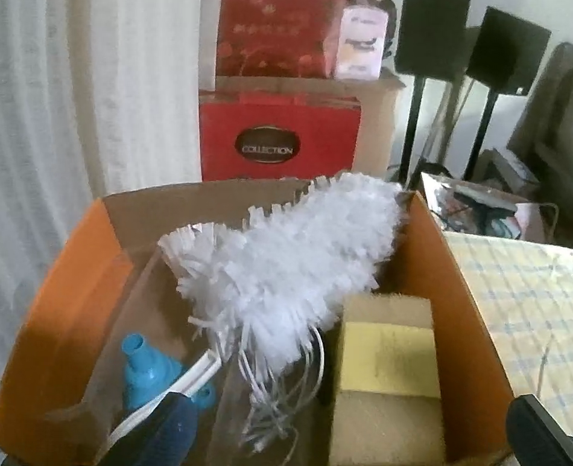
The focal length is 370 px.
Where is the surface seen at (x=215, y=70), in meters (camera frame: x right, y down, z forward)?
(-0.143, -0.311, 0.657)

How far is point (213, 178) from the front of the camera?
2.325 feet

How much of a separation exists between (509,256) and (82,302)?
468 mm

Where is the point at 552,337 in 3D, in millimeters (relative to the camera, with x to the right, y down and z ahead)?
(273, 100, 300)

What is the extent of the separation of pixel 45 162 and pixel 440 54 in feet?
2.482

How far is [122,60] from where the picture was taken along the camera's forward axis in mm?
310

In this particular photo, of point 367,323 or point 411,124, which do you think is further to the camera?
point 411,124

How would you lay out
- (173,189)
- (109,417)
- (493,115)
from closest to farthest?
(109,417)
(173,189)
(493,115)

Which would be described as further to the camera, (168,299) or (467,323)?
(168,299)

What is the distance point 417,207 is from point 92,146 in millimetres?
328

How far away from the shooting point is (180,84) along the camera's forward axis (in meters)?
0.479

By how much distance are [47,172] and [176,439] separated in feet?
1.150

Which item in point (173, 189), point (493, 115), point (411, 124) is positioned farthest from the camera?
point (493, 115)

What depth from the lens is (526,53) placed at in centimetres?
71.4

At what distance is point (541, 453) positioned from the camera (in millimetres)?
63

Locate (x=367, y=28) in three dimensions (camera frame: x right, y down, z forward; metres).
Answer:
(0.141, -0.417, 0.656)

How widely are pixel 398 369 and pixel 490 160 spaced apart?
3.677 feet

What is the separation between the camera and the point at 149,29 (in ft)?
1.214

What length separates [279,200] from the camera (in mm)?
337

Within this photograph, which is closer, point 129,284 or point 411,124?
point 129,284

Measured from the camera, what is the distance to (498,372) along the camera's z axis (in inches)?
6.48

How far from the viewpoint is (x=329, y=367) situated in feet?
0.741

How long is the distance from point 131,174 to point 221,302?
23.4 centimetres
